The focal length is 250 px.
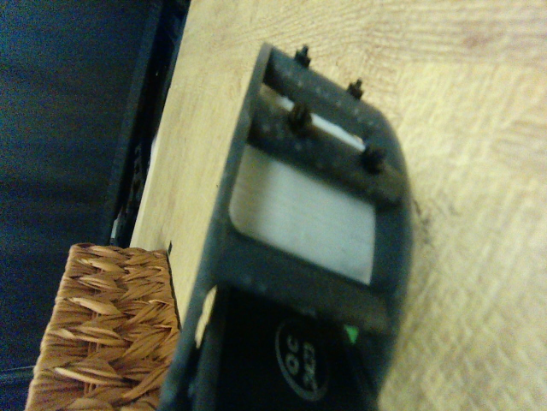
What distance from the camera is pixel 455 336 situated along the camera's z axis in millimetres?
49

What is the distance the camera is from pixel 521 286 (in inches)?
1.69

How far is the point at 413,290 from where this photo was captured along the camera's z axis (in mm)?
59

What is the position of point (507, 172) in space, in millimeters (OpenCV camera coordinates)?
(52, -3, 49)

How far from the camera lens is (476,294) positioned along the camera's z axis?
0.158ft

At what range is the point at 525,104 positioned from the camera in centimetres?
4.9

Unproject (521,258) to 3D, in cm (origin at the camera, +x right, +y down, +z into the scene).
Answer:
(5.0, 1.4, 4.4)

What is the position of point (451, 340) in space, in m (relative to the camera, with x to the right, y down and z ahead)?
(0.041, 0.032, 0.050)

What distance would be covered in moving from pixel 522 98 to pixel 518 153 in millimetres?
12

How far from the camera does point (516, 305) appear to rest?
43 mm

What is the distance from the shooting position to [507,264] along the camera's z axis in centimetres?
4.5

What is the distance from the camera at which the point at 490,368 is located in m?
0.043

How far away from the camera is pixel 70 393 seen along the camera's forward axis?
0.115 m
